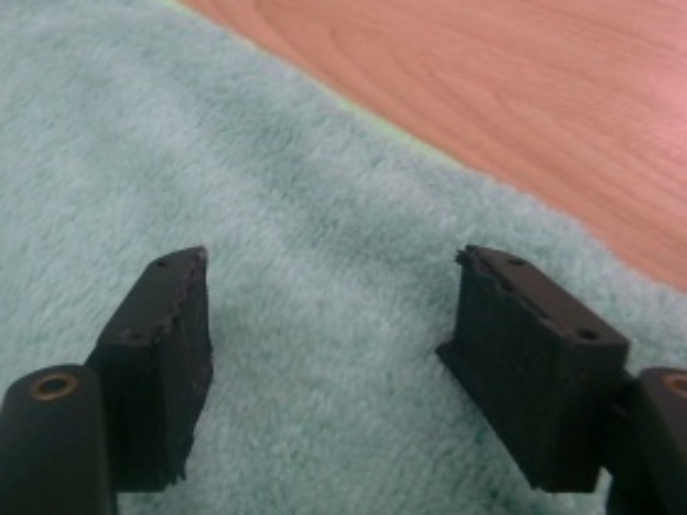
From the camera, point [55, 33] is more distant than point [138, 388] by 3.9 in.
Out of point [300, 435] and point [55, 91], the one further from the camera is point [55, 91].
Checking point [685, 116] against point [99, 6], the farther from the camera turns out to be point [99, 6].
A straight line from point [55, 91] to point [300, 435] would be 5.1 in long.
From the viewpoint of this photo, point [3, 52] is 6.3 in away.
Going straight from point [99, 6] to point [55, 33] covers 0.7 in.
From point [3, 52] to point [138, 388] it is 5.9 in.
